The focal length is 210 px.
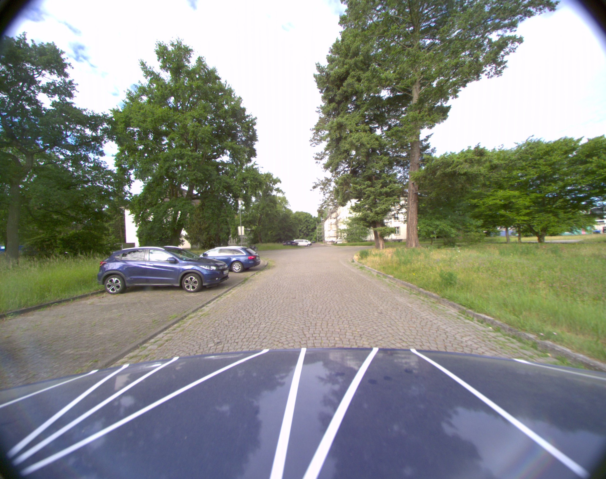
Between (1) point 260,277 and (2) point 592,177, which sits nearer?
(1) point 260,277

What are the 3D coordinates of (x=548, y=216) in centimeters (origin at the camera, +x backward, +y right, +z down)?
(-2109, 2420, -251)

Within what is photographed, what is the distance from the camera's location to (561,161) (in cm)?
1883

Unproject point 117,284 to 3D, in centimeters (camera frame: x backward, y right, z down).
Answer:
(-706, -619, 142)

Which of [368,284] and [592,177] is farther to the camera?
[592,177]

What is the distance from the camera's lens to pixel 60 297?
21.9 ft

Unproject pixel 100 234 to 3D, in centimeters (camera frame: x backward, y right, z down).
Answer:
(-2425, -2324, -82)

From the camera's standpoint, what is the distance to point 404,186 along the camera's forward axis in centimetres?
2105

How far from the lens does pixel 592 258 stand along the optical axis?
9935mm

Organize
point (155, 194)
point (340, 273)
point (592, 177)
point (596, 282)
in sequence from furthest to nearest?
point (155, 194), point (592, 177), point (340, 273), point (596, 282)

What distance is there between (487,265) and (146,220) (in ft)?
122

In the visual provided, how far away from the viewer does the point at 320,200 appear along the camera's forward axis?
2333 cm

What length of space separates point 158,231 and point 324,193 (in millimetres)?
19057

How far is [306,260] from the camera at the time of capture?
1763cm

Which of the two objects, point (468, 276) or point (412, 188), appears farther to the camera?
point (412, 188)

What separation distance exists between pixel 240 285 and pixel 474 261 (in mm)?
9684

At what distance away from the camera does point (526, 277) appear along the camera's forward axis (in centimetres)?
624

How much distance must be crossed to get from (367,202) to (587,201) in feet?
73.9

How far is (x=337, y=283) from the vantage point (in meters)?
8.22

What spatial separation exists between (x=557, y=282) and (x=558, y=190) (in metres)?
21.4

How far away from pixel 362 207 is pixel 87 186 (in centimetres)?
2164

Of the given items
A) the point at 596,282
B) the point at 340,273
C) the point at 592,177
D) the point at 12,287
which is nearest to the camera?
the point at 596,282

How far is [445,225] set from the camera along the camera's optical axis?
16.7m
